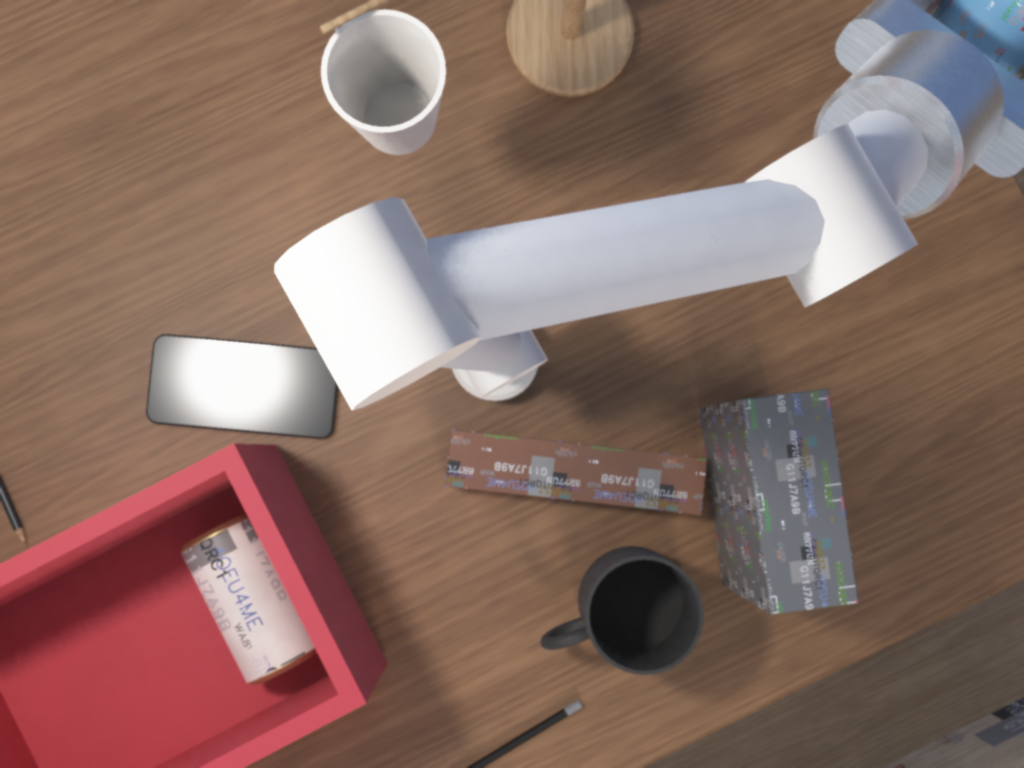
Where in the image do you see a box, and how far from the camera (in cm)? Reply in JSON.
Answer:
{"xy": [779, 501], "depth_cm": 89.3}

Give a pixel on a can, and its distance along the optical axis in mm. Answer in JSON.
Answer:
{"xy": [248, 600], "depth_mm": 1019}

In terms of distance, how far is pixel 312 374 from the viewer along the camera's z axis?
108.8 cm

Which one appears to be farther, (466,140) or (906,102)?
(466,140)

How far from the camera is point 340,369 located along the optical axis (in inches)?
18.75

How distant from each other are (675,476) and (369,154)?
14.31 inches

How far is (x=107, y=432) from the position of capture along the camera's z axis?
1.09 m

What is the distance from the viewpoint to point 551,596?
42.87 inches

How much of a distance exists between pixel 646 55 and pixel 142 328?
0.47m

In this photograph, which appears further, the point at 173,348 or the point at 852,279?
the point at 173,348

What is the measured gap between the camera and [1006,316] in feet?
3.62

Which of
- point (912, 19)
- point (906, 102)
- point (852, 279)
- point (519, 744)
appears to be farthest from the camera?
point (519, 744)

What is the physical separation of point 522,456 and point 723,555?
0.18 m

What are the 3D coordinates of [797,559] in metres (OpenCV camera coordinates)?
(0.190, 0.117, 0.891)

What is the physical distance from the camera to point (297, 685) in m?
1.08

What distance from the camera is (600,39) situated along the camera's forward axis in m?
1.10

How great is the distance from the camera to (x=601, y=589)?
3.560 ft

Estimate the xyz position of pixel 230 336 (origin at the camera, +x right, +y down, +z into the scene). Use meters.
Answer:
(-0.231, -0.039, 1.098)

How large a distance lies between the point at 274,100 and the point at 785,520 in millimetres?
544
